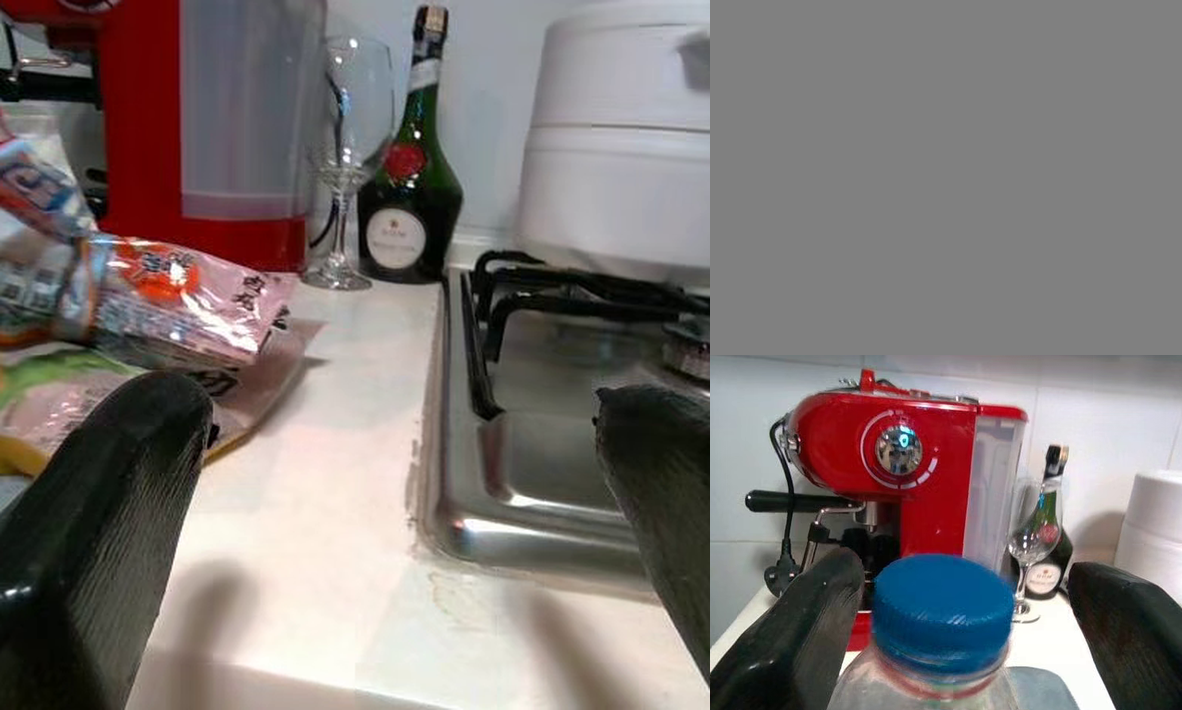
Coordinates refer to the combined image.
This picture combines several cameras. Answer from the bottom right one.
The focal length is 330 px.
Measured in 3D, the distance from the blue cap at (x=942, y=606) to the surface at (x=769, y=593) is 19 inches.
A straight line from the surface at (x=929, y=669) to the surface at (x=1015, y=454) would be 13 inches long.
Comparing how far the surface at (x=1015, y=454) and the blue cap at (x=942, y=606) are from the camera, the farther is the surface at (x=1015, y=454).
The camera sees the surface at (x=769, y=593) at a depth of 18 inches.
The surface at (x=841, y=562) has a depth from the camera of 3 inches.
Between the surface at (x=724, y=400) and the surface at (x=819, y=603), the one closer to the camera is the surface at (x=819, y=603).
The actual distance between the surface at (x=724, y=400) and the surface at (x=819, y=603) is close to 21 inches.
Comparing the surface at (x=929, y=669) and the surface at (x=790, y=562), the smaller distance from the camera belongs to the surface at (x=929, y=669).
